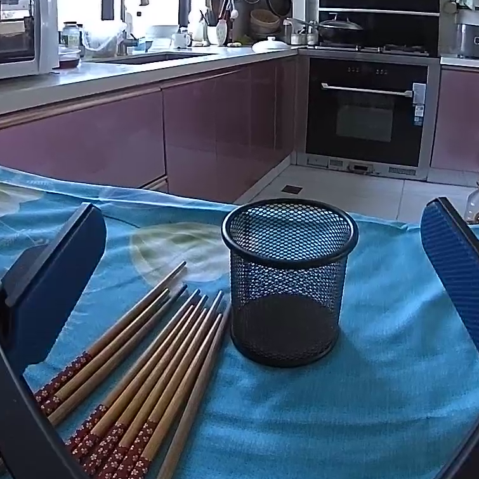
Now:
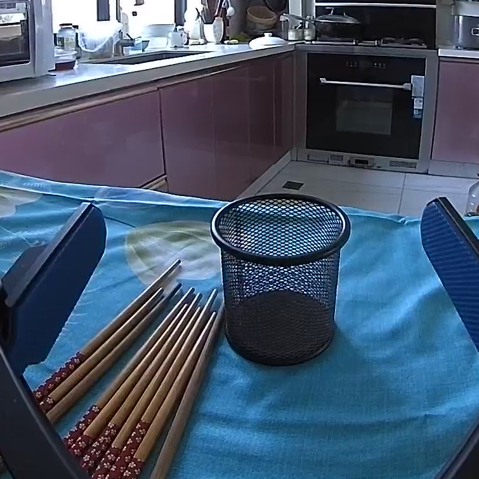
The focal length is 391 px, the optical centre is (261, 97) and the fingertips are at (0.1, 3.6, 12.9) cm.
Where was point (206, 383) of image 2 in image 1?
[213, 384]
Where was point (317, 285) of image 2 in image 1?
[324, 289]
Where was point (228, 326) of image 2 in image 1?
[233, 327]
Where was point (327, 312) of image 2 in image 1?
[332, 315]
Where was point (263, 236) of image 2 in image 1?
[271, 239]
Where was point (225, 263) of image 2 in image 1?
[234, 265]
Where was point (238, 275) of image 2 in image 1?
[245, 278]
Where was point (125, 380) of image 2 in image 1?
[132, 380]
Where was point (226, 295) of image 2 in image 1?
[233, 297]
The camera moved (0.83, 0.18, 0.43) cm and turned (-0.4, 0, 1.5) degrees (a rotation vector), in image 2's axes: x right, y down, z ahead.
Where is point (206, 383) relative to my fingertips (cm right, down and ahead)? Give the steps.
In image 1: (213, 384)
Lens distortion: too large to triangulate
Depth by eye ≈ 20.2 cm
Right of the camera ≈ -3.5 cm
Down from the camera ≈ 18.6 cm
Offset = (right, down, depth) − fingertips = (-3.5, 18.6, 20.2) − (0.1, 3.6, 12.9) = (-3.6, 15.0, 7.3) cm
Between the fingers? no
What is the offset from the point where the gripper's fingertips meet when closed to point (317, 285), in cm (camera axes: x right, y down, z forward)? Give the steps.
In image 1: (324, 289)
Lens distortion: too large to triangulate
Depth by eye ≈ 21.3 cm
Right of the camera ≈ 3.4 cm
Down from the camera ≈ 11.3 cm
Offset = (right, down, depth) − fingertips = (3.4, 11.3, 21.3) − (0.1, 3.6, 12.9) = (3.3, 7.7, 8.4) cm
Between the fingers? no
